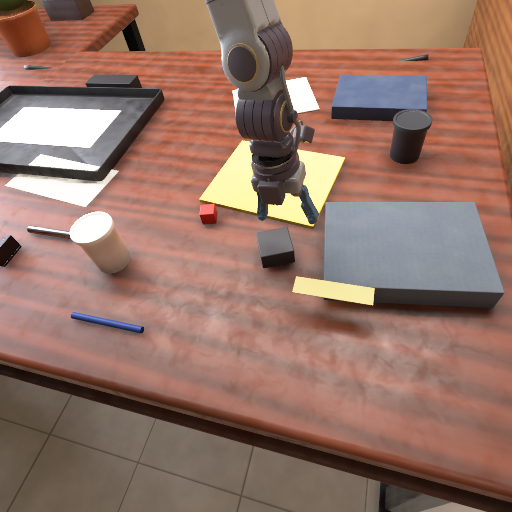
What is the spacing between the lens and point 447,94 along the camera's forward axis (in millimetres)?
936

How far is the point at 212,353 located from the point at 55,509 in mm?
993

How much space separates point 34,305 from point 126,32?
157.5cm

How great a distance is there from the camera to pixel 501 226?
66.2cm

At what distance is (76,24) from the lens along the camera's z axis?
161.4cm

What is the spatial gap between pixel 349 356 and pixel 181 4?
2.981 meters

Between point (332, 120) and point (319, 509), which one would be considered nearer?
point (332, 120)

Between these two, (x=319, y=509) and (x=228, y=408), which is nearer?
(x=228, y=408)

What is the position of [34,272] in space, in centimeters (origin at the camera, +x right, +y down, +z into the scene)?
(-44.4, 3.3, 73.4)

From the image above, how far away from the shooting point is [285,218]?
0.726 m

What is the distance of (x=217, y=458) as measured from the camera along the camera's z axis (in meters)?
1.155

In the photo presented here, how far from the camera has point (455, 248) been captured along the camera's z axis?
59.1cm

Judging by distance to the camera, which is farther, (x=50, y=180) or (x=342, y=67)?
(x=342, y=67)

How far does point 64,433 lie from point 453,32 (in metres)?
3.029

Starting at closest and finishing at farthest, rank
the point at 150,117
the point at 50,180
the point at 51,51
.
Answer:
the point at 50,180 → the point at 150,117 → the point at 51,51

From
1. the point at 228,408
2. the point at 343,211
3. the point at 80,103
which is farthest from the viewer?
the point at 80,103

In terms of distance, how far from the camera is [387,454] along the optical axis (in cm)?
46.6

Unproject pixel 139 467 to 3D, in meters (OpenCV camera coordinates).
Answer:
(-0.372, 0.675, 1.167)

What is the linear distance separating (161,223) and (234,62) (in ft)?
1.427

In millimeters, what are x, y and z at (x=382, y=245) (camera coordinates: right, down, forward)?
(212, -18, 613)

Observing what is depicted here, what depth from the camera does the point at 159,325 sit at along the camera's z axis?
623mm

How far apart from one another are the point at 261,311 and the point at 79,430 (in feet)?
3.375

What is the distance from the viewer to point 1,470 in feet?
3.980
